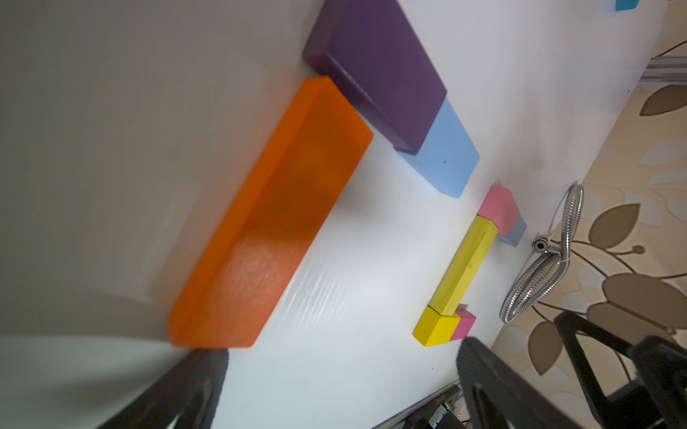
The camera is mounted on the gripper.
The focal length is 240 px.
- distance between the pink block at [499, 209] and the orange block at [318, 143]: 19.4 centimeters.
- the purple block at [363, 48] camera depth: 7.5 centimeters.
- the purple block at [363, 48] / the light blue block at [519, 228] distance: 27.3 centimeters.
- physical length of the orange block at [318, 143]: 9.1 centimeters.
- the orange block at [318, 143] grasp width: 3.0 centimeters.
- closer to viewer the light blue block at [519, 228] vs the orange block at [318, 143]: The orange block.
